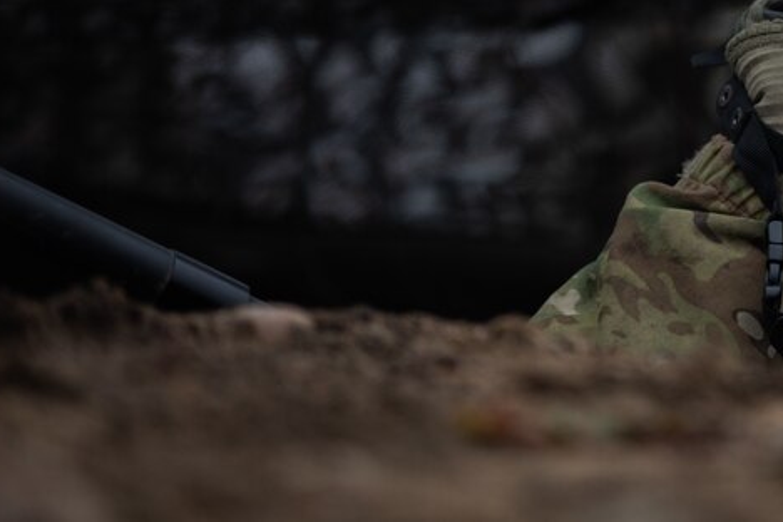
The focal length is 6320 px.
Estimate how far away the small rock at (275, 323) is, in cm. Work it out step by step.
Opposite edges: (224, 320), (316, 323)
Real span ≈ 4.6 cm
Span in pixels = √((316 − 224)² + (323 − 320)²) = 92 px
Depth = focal length × real span ÷ span in pixels = 6320 × 4.6 ÷ 92 = 316.0 cm
